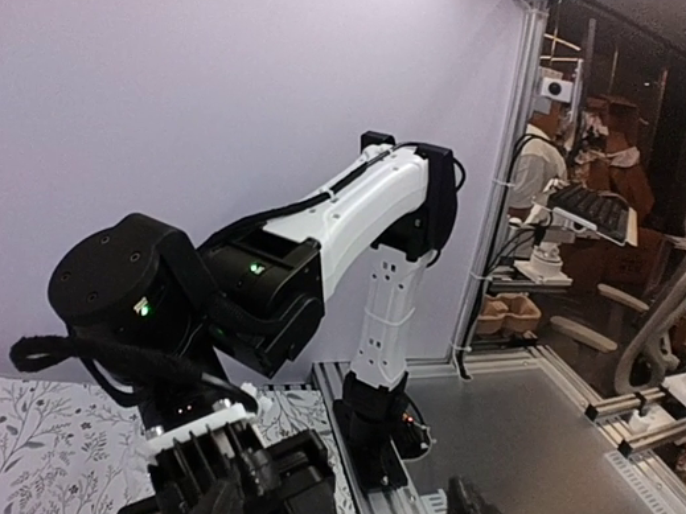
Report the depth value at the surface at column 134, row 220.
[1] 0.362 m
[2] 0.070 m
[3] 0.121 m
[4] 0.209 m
4

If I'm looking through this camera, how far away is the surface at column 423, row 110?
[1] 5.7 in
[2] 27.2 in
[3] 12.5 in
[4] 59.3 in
2

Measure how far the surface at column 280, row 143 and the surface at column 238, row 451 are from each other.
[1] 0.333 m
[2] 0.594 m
2

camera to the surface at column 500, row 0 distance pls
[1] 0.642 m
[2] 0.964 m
1

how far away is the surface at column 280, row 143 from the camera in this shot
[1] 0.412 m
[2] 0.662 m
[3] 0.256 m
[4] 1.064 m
2

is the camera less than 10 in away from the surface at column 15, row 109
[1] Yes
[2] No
2

